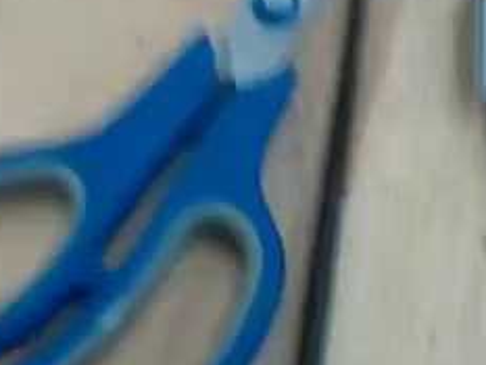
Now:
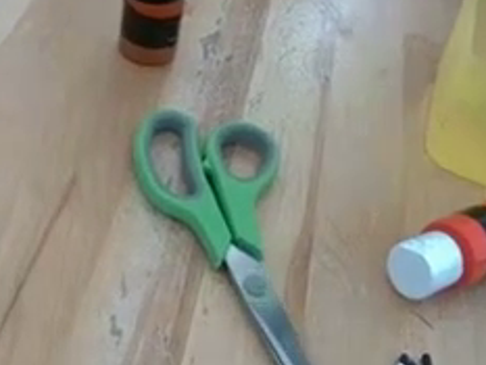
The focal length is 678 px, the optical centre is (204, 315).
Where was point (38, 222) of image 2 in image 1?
out of view
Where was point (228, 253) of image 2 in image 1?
out of view
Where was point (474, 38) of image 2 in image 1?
out of view
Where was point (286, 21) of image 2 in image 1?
out of view
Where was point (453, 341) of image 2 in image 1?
out of view
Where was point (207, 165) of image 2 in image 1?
out of view
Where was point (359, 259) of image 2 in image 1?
out of view
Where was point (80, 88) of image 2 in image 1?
out of view
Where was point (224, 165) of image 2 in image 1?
out of view
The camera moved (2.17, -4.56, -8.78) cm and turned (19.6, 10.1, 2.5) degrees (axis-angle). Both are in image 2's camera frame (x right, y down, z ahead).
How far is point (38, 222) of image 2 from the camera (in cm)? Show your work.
Match in image 1: out of view, so can't triangulate
Estimated depth ~ 29.8 cm
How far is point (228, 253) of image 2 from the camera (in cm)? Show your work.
Match in image 1: out of view, so can't triangulate
Estimated depth ~ 29.9 cm
